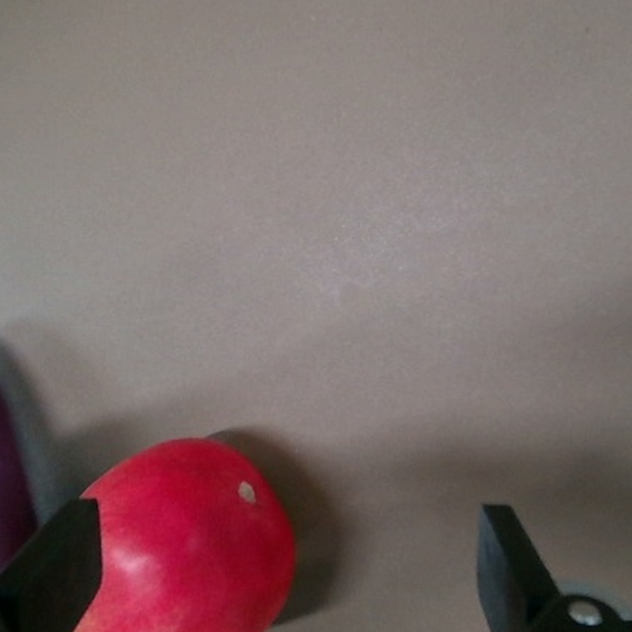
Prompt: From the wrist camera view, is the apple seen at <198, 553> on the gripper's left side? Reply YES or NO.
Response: YES

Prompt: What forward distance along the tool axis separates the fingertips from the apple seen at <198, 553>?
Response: about 23 mm

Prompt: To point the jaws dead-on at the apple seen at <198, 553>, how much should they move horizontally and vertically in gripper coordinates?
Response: 30 mm left / 23 mm down

